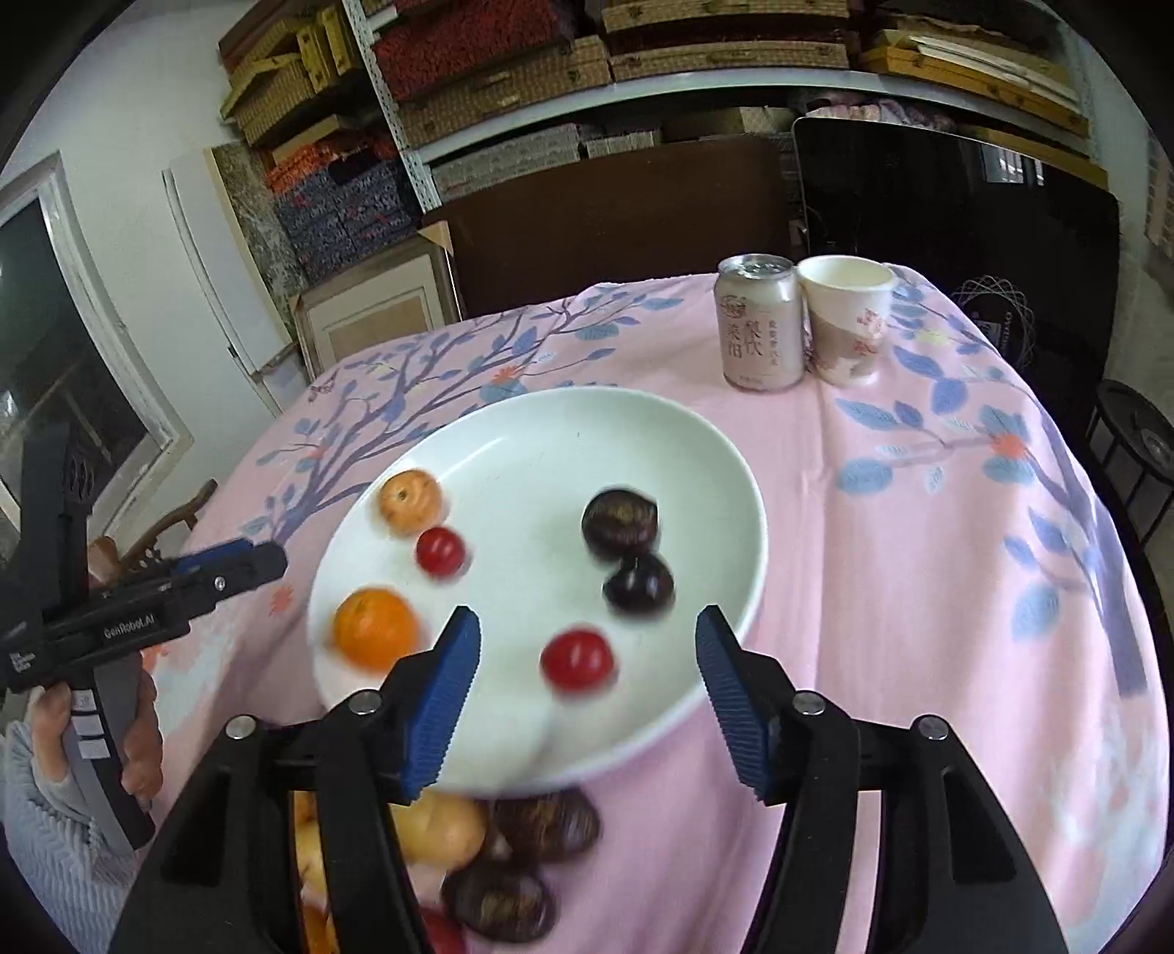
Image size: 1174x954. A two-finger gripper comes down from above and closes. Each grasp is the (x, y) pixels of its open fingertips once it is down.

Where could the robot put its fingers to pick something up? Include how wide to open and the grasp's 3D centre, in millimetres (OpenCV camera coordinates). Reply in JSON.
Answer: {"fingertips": [[418, 594], [484, 537]], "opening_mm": 53, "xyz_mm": [-83, 39, 260]}

